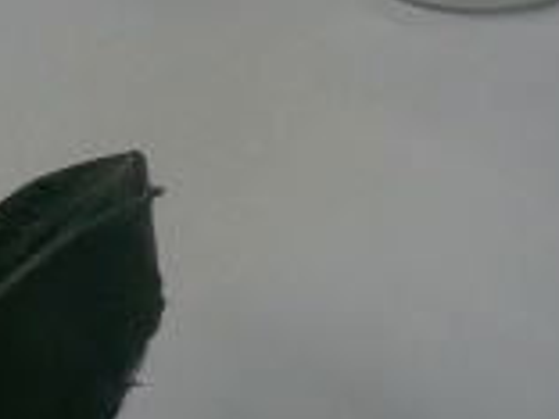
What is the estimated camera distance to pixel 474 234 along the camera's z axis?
0.205 metres

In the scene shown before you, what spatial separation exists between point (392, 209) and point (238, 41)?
10.3 centimetres

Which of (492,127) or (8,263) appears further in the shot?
(492,127)

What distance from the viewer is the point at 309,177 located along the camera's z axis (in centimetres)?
23.2

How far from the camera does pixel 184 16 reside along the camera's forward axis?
1.001ft

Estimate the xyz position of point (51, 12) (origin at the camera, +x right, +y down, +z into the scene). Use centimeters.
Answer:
(-8.6, -7.7, 32.1)

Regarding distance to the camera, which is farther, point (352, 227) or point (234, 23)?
point (234, 23)

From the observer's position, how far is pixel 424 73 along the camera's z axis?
0.836ft

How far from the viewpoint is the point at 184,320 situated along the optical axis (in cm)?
20.7

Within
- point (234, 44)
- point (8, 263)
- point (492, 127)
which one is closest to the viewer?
point (8, 263)

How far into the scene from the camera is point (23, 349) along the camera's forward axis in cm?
6.7

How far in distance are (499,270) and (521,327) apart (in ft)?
0.059

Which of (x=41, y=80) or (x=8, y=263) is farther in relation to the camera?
(x=41, y=80)

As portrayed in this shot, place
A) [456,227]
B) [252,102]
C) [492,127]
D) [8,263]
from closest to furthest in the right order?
[8,263]
[456,227]
[492,127]
[252,102]

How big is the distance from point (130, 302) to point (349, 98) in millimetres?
182

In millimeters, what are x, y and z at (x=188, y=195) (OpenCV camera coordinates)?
(-25, -5, 237)

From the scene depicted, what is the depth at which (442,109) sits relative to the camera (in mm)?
241

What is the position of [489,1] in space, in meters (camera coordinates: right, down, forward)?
(0.074, -0.074, 0.265)

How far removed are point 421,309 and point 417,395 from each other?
0.023 metres

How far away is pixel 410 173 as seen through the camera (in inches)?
8.87

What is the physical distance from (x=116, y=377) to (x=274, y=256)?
0.135 m

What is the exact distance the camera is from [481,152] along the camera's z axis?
0.226 metres

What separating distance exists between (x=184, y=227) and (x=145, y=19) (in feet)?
0.368
